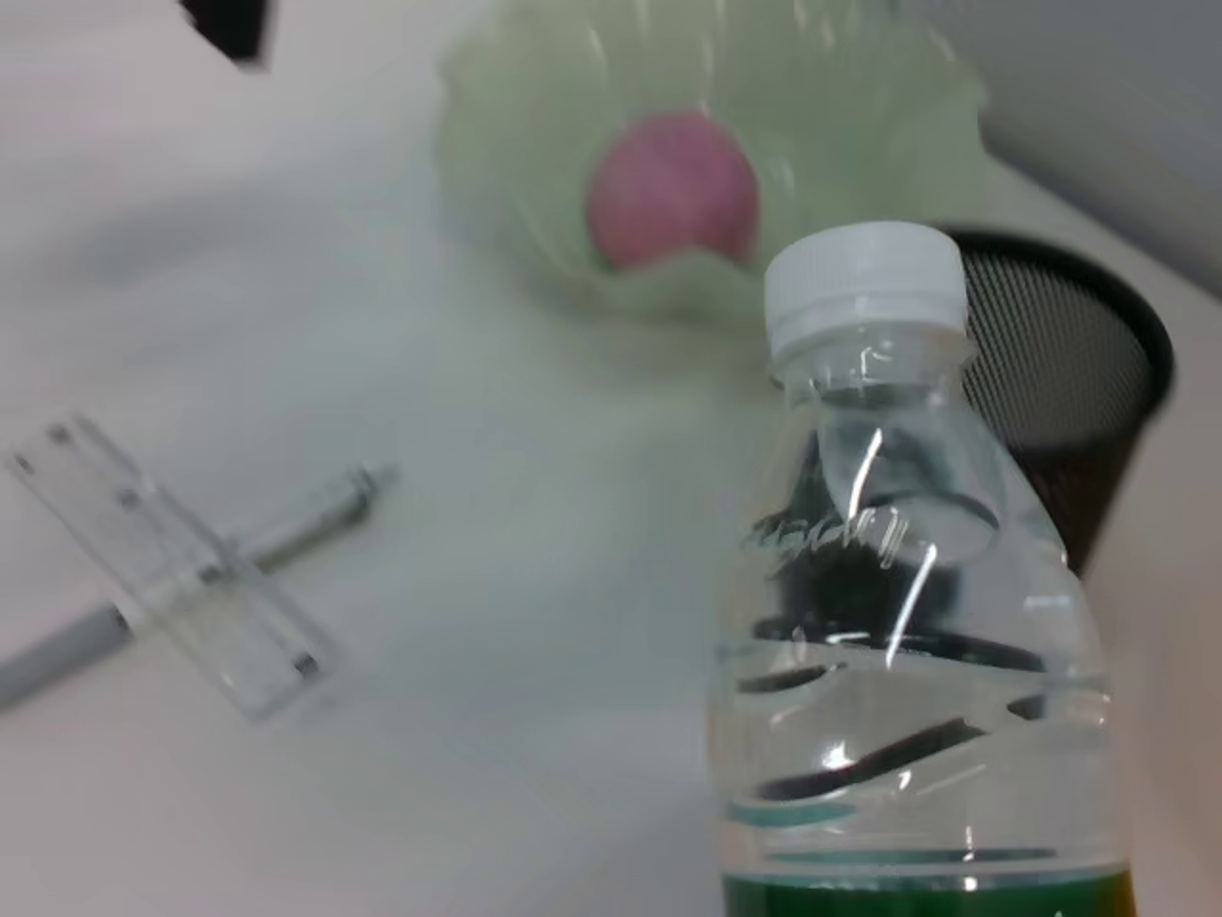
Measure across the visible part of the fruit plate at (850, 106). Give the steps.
Physical span ≈ 20.4 cm
Opposite edges: (440, 163), (984, 163)
Apparent span = 984 − 440 = 544 px
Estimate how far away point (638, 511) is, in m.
0.373
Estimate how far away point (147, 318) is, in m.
0.439
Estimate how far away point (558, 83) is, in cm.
49.6
